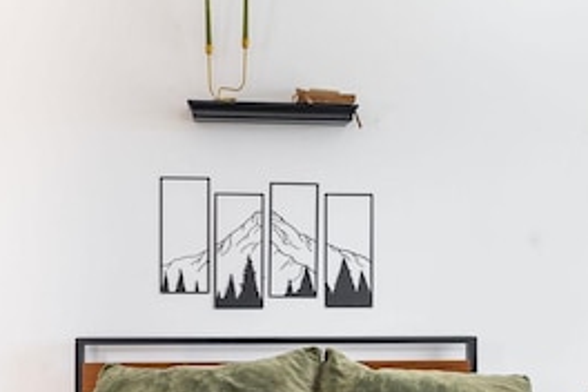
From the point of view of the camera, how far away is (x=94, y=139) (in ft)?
8.58

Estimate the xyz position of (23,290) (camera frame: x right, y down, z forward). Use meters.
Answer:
(-1.02, 0.36, 2.52)

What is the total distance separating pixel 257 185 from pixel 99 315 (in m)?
0.78

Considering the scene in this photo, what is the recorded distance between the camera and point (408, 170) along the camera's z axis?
273 cm

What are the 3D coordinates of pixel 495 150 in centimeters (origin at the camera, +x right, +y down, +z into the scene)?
(79, -17, 277)

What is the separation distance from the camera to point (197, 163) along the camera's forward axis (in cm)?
264

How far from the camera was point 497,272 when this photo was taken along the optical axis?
8.90ft

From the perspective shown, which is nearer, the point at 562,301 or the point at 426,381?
the point at 426,381

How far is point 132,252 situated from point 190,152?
441 mm

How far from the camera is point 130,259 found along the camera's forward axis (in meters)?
2.57

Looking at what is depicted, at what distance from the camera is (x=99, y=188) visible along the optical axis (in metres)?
2.59

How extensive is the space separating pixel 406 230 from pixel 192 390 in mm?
1153

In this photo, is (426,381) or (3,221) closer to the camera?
(426,381)

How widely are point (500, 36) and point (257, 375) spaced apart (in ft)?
5.56

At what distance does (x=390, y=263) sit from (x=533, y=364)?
2.29 ft

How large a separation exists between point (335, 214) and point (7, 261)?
4.11ft

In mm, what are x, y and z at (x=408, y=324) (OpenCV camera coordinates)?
(446, 507, 2644)

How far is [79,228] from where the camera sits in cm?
257

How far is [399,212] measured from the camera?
8.86ft

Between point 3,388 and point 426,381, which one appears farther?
point 3,388

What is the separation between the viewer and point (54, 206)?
257cm
